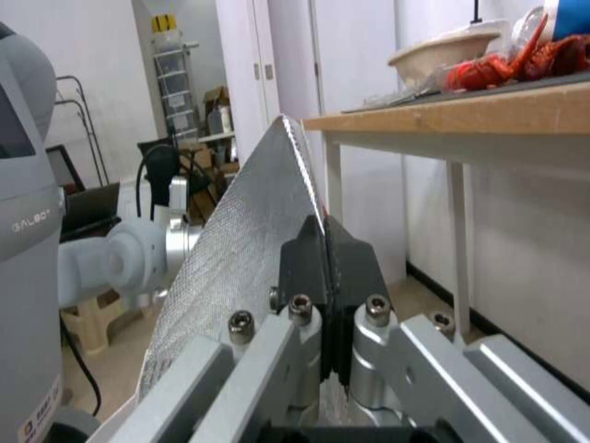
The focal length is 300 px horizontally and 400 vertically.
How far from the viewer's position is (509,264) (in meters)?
1.003

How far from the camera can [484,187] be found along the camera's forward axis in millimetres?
1053

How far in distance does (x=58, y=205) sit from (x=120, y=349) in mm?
1296

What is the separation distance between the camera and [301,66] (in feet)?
4.096

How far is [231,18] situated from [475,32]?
0.929 metres

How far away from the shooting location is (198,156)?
9.776 ft

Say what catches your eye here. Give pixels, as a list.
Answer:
- food delivery bag [246,234]

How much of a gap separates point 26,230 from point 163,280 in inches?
8.27

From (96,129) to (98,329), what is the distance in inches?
76.89

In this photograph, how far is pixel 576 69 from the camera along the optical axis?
0.267 meters

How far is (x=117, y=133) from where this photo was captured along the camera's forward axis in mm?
2812

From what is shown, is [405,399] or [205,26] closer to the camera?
[405,399]

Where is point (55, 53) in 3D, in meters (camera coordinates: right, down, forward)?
(-2.108, -1.108, 2.548)

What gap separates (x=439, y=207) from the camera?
1312 mm

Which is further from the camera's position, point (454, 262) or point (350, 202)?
point (350, 202)

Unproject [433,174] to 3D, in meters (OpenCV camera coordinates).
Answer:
(0.601, -0.164, 1.318)

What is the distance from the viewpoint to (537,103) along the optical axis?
192 mm

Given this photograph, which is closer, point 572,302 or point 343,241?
point 343,241
